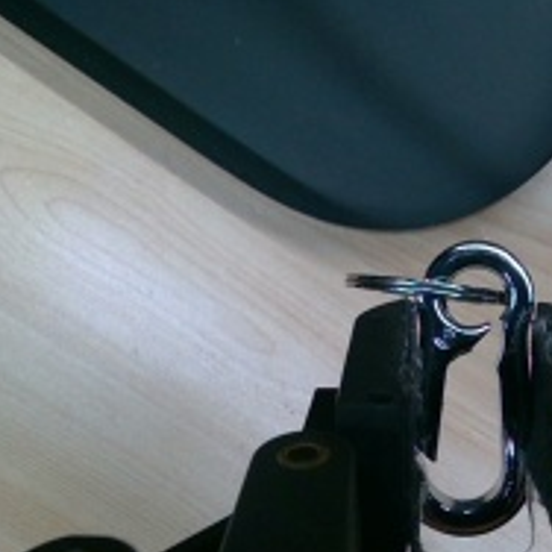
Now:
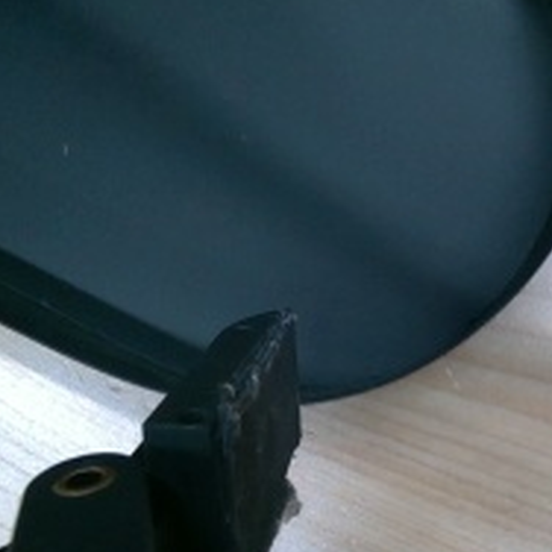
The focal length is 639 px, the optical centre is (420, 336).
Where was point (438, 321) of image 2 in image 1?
[480, 193]
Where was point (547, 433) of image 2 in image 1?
[544, 280]
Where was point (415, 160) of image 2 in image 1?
[479, 75]
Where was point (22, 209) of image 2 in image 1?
[205, 80]
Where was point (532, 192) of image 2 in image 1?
out of view
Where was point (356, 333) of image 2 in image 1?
[422, 194]
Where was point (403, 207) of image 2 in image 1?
[466, 109]
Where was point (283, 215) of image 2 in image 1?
[382, 105]
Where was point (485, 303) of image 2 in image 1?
[514, 185]
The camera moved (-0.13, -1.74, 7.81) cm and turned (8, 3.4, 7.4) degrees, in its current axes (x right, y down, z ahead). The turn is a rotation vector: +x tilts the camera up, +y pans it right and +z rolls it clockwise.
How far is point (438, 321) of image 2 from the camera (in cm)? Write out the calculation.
Same point in image 1: (480, 193)
Lens distortion: small
Corrected for the turn = (480, 193) rotated by (-8, -3.4, -7.4) degrees = (428, 281)
Disparity in y = 281 - 321 = -40 px
Pixels from centre = 281 - 336 = -55 px
Depth = (focal length * move down - pixels from centre * move ahead) / disparity = (639 * (-1.74) - (-55) * 7.81) / (-40) = (-1111.86 - (-429.55)) / (-40) = -682.31 / (-40) = 17.1 cm
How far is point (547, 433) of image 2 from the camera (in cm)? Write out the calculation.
Same point in image 1: (544, 280)
Lens distortion: small
Corrected for the turn = (544, 280) rotated by (-8, -3.4, -7.4) degrees = (502, 356)
Disparity in y = 356 - 433 = -77 px
Pixels from centre = 356 - 336 = 20 px
Depth = (focal length * move down - pixels from centre * move ahead) / disparity = (639 * (-1.74) - 20 * 7.81) / (-77) = (-1111.86 - 156.2) / (-77) = -1268.06 / (-77) = 16.5 cm
